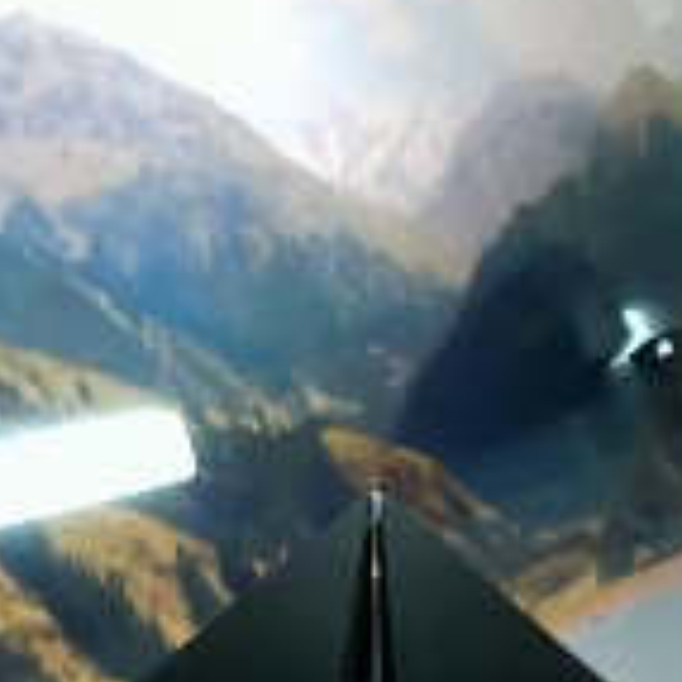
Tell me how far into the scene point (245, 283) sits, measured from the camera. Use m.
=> Maybe 0.61 m.
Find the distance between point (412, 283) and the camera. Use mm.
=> Approximately 686 mm.
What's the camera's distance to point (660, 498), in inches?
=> Roughly 30 in from the viewpoint.
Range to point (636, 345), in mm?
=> 804 mm, roughly.
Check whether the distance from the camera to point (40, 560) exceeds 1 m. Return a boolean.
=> False
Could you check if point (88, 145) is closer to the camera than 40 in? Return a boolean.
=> True
